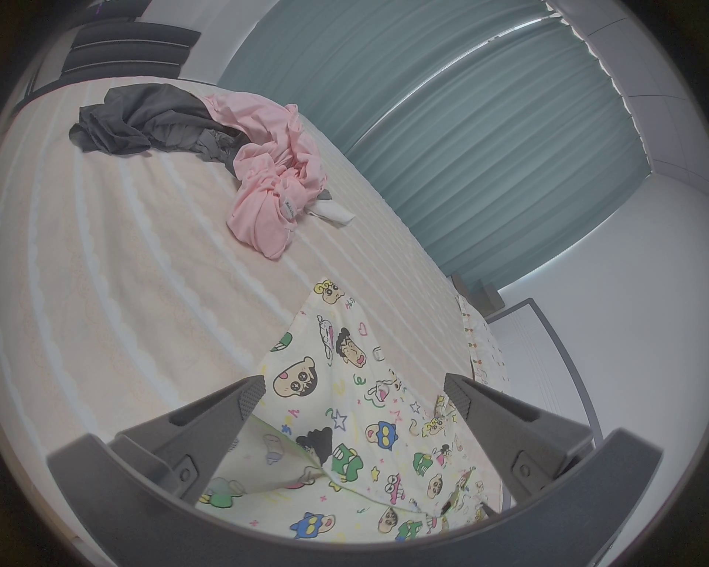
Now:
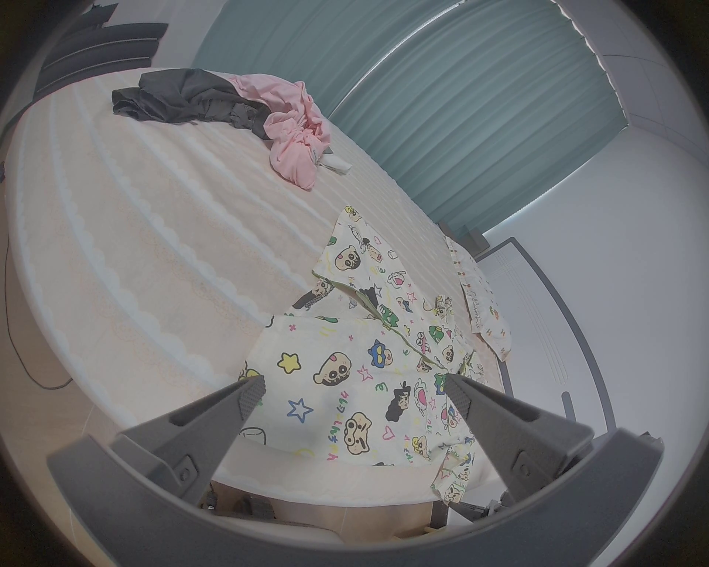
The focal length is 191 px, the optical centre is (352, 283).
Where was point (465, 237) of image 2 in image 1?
[479, 292]
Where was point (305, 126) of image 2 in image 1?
[289, 165]
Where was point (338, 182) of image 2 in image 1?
[331, 239]
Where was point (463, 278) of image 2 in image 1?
[474, 352]
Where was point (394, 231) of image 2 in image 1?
[397, 305]
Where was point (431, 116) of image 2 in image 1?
[453, 160]
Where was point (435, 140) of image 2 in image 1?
[456, 186]
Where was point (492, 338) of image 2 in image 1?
hidden
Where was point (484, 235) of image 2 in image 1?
[500, 292]
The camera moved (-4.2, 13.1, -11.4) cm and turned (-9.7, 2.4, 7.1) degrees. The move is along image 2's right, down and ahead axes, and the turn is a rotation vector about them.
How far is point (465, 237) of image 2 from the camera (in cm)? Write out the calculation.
In image 1: (479, 292)
Lens distortion: too large to triangulate
Depth ≈ 157.4 cm
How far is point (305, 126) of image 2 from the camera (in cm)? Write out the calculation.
In image 1: (289, 165)
Lens distortion: too large to triangulate
Depth ≈ 37.4 cm
